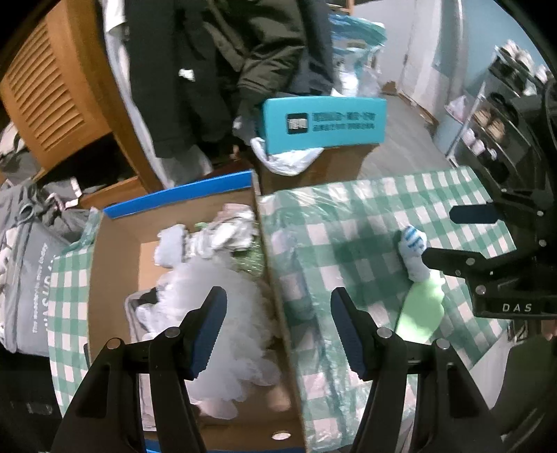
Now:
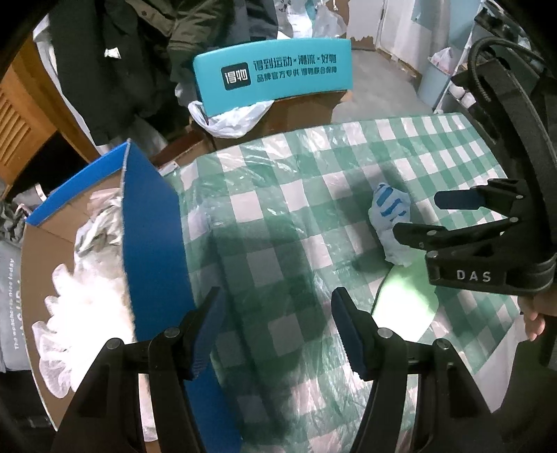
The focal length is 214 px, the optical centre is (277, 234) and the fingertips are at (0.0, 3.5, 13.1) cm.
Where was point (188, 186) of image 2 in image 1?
[271, 212]
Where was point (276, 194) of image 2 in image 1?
[338, 228]
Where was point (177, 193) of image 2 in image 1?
[260, 216]
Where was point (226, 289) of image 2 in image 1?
[306, 293]
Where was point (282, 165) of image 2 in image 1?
[342, 206]
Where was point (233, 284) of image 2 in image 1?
[311, 289]
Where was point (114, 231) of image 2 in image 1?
[240, 237]
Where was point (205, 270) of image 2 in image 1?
[288, 277]
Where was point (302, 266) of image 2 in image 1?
[355, 279]
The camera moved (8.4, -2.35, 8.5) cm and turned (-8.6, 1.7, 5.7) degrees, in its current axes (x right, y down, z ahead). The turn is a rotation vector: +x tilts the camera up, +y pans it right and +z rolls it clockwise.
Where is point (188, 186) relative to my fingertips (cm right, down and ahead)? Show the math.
Match in image 1: (271, 212)
Lens distortion: too large to triangulate
Depth by eye ≈ 24.1 cm
Right of the camera ≈ -10.9 cm
Down from the camera ≈ -5.9 cm
From the fingertips = (right, down, depth) - fingertips = (-10.9, -5.9, 24.1) - (0.0, 3.5, 13.1) = (-10.9, -9.4, 11.0) cm
Between the fingers? no
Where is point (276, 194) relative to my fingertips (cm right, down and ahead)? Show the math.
Match in image 1: (338, 228)
Lens distortion: small
Without the rotation = (338, 228) rotated by (8.6, -1.7, -5.7) degrees = (330, 190)
Parallax in x = 330 - 276 = 54 px
Pixels from centre = 330 - 277 = 53 px
Depth = (focal length · move right - pixels from centre · move ahead) / parallax = (214 · 8.4 - 53 · 8.5) / 54 = (1797.6 - 450.5) / 54 = 1347.1 / 54 = 24.9 cm
Right of the camera = (x - centre x) · depth / focal length = (276 - 277) · 24.9 / 214 = -0.1 cm
Down from the camera = (y - centre y) · depth / focal length = (194 - 234) · 24.9 / 214 = -4.7 cm
From the fingertips = (right, down, depth) - fingertips = (-0.1, -4.7, 24.9) - (0.0, 3.5, 13.1) = (-0.1, -8.2, 11.8) cm
Between the fingers? no
